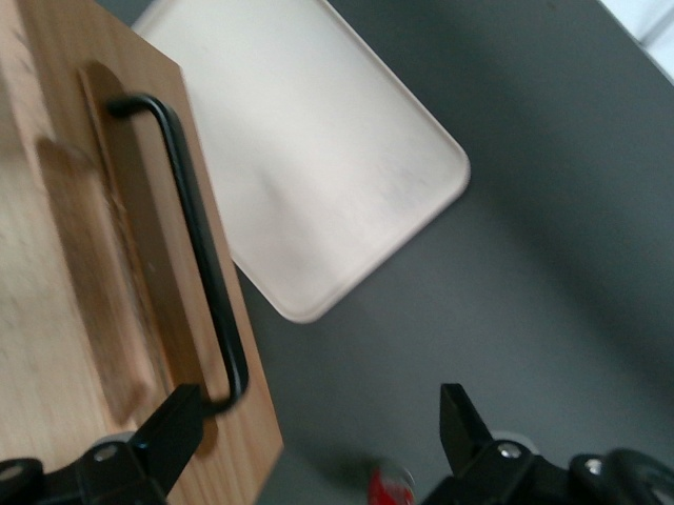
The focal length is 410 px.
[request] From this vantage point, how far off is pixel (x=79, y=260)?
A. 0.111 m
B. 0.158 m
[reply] B. 0.158 m
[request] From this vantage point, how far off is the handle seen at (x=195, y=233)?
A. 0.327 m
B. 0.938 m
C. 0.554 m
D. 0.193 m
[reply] D. 0.193 m
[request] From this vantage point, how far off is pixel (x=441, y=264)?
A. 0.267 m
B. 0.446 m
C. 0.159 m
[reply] B. 0.446 m
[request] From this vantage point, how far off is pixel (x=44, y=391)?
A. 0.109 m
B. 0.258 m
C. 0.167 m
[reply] B. 0.258 m
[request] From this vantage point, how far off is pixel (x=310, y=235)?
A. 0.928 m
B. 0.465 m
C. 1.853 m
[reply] B. 0.465 m
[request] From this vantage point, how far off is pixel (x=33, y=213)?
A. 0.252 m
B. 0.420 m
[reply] A. 0.252 m
